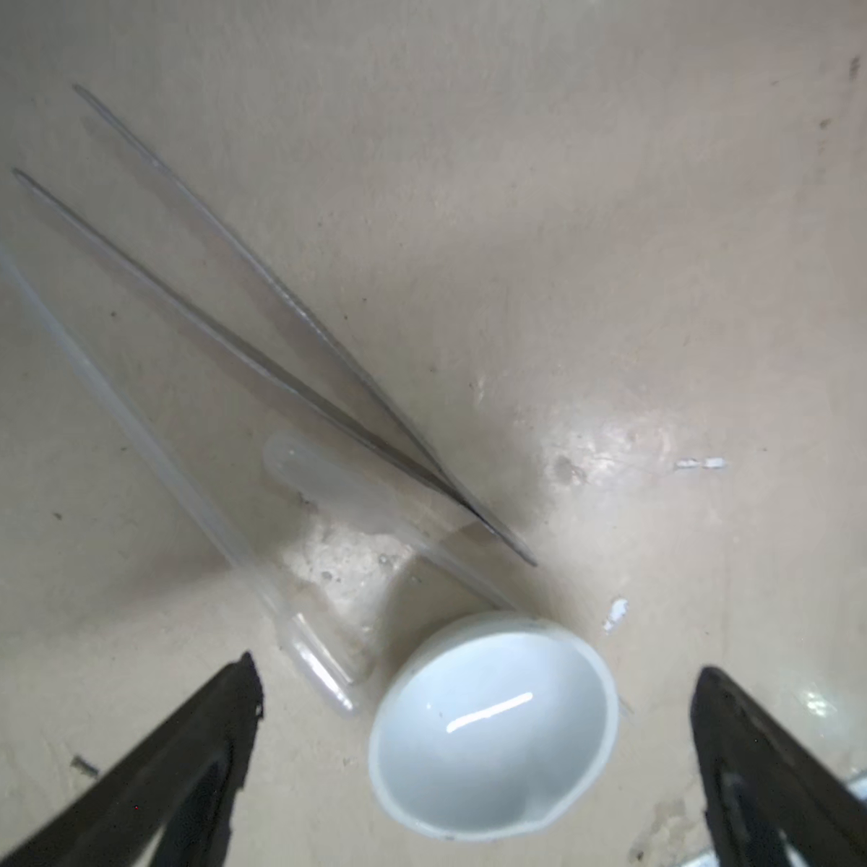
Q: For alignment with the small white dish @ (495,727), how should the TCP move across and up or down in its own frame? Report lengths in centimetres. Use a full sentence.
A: It's 0.7 centimeters to the right and 4.8 centimeters down in the gripper's frame.
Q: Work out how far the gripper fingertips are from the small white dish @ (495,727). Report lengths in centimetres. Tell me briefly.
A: My estimate: 5.5 centimeters.
